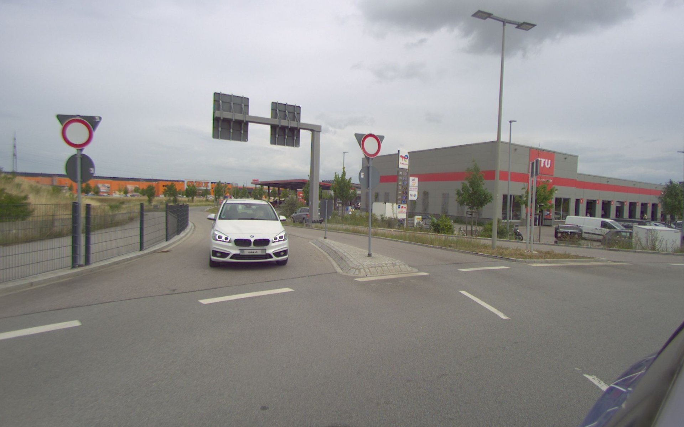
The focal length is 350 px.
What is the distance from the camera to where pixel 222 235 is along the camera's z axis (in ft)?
25.8

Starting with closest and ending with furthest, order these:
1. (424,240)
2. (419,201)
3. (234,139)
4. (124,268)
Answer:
1. (124,268)
2. (424,240)
3. (234,139)
4. (419,201)

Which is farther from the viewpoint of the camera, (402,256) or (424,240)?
(424,240)

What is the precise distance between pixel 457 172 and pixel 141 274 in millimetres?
40214

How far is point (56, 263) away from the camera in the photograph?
24.7 feet

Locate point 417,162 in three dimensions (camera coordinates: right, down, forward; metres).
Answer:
(10.88, -6.19, 47.93)

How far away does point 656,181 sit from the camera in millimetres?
63071

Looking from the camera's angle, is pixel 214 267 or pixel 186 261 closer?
pixel 214 267

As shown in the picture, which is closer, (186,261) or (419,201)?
(186,261)

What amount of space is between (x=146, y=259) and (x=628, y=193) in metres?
71.1

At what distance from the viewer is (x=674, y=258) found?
39.0 ft

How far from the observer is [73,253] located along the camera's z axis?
9.32 m

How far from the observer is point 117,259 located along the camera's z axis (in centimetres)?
819

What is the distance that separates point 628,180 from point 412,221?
2005 inches

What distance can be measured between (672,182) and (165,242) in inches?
1551

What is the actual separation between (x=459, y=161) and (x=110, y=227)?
118ft

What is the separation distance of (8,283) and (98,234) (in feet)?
33.5

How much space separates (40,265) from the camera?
7483 millimetres

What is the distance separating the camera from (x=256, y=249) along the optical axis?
301 inches

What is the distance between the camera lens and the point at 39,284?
232 inches

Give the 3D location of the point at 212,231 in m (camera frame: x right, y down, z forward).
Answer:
(-2.78, 0.47, 7.88)

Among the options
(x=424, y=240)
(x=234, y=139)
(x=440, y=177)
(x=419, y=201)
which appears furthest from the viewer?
(x=419, y=201)

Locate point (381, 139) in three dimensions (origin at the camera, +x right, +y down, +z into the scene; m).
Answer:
(1.14, -1.72, 9.05)
